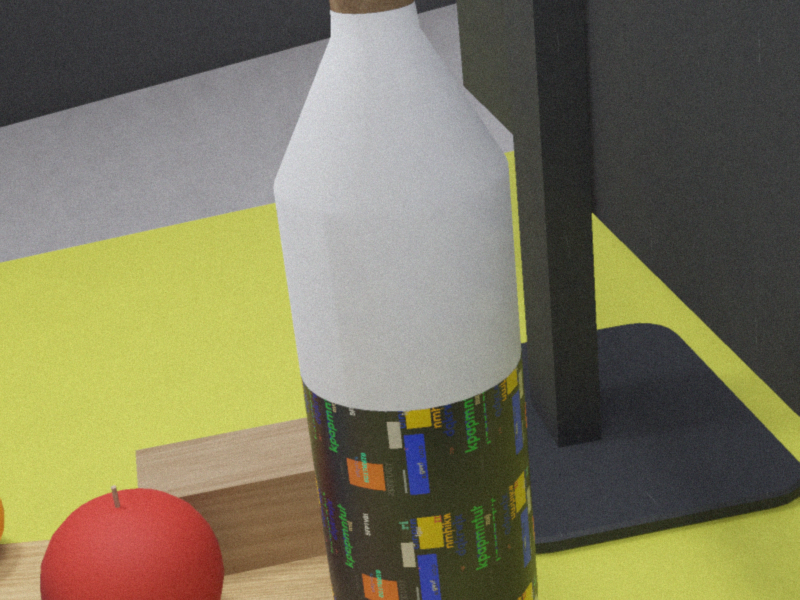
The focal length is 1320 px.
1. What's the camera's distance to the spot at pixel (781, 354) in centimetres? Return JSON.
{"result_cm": 49}
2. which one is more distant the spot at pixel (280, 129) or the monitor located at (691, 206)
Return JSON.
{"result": "spot at pixel (280, 129)"}
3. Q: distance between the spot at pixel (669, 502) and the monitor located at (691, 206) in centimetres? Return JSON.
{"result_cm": 19}
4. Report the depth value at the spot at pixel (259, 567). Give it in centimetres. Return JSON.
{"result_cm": 67}
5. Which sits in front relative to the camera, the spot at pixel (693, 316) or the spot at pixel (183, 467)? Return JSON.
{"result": "spot at pixel (183, 467)"}
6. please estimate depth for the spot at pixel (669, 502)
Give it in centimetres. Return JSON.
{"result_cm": 68}
